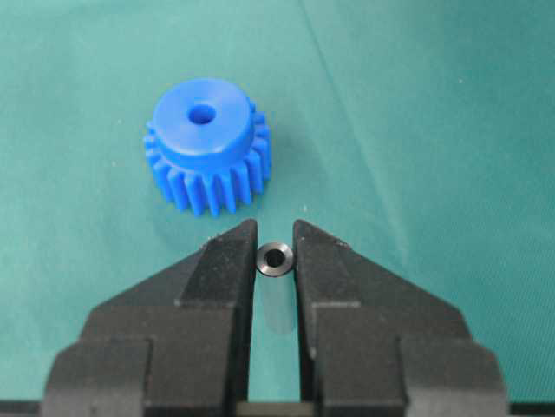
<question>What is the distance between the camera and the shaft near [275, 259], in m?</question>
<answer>0.153 m</answer>
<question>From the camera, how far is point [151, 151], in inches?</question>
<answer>11.1 in</answer>
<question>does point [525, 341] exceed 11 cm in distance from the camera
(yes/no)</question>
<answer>yes</answer>
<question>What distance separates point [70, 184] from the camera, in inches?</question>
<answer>12.2 in</answer>
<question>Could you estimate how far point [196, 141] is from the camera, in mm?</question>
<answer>267 mm</answer>
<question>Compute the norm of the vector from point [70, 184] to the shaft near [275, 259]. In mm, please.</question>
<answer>195 mm</answer>
